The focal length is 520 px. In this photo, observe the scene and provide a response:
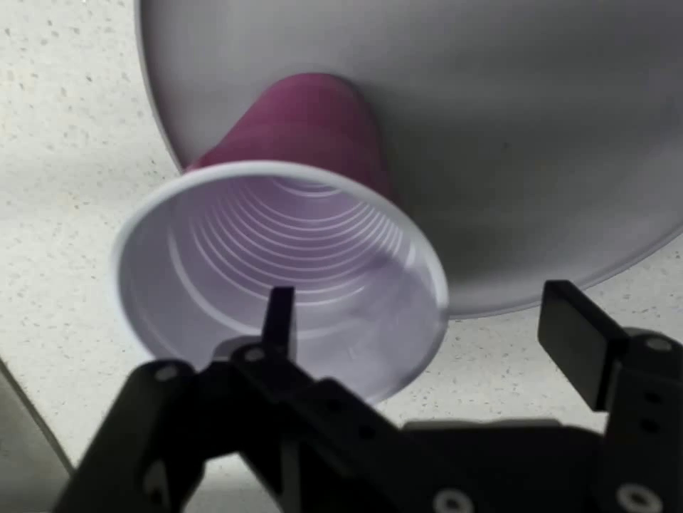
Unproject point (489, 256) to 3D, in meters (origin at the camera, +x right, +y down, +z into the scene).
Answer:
(0.077, 0.000, 0.273)

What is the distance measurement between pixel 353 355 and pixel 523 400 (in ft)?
0.72

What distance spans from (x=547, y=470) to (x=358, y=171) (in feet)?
0.24

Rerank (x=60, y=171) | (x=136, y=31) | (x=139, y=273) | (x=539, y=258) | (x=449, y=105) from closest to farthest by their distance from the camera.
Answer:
(x=139, y=273) < (x=136, y=31) < (x=449, y=105) < (x=60, y=171) < (x=539, y=258)

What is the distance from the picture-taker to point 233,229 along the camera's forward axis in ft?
0.65

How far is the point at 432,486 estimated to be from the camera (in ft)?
0.24

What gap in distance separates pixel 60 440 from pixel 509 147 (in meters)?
0.37

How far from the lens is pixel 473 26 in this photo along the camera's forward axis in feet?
0.69

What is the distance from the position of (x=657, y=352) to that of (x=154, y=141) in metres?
0.21

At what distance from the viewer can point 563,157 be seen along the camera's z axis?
24.4cm

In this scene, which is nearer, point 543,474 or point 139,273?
point 543,474

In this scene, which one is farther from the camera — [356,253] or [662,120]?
[662,120]

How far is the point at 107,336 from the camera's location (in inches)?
12.43

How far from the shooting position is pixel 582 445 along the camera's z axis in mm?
90

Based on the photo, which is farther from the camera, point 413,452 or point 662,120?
point 662,120

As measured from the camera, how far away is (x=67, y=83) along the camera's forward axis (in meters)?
0.22

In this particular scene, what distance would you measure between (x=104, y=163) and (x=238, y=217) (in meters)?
0.09

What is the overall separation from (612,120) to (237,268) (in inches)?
6.95

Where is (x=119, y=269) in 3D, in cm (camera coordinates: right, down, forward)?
(-5.7, 0.3, 13.2)

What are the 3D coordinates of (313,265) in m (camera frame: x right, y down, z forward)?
(-0.011, 0.004, 0.209)

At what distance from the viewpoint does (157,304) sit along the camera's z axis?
0.16 metres

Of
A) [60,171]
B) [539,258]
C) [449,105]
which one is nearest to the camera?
[449,105]

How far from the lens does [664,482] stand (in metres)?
0.07
